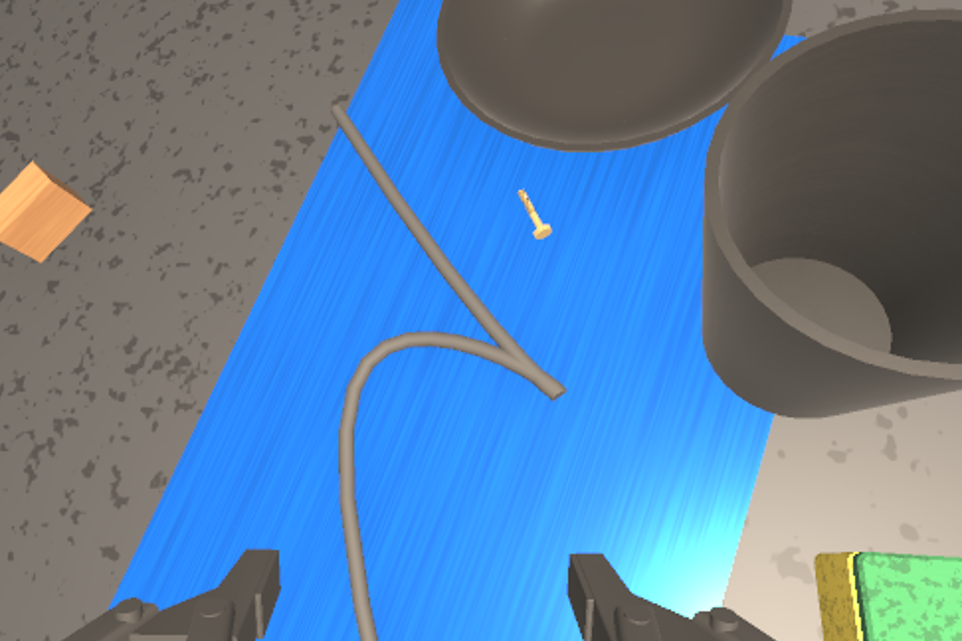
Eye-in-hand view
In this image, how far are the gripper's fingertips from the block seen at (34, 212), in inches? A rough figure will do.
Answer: 11
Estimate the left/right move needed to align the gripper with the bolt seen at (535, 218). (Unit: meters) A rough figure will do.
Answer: 0.04 to the right
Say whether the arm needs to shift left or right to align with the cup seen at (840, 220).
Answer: right
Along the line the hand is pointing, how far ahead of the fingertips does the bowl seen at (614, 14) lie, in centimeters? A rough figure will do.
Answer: 18
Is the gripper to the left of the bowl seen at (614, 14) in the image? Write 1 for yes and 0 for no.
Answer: 1
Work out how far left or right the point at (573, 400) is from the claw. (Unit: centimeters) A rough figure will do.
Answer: 5 to the right
